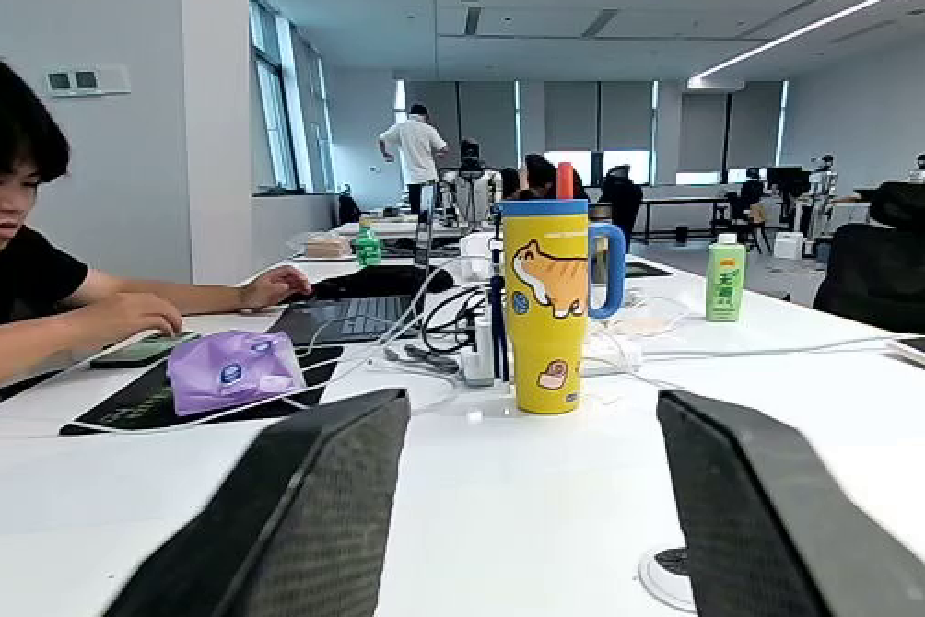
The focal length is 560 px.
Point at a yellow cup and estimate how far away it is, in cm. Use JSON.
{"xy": [548, 236], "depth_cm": 50.8}
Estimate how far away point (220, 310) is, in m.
1.06
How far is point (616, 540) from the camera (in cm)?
35.5
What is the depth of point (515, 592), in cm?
31.1
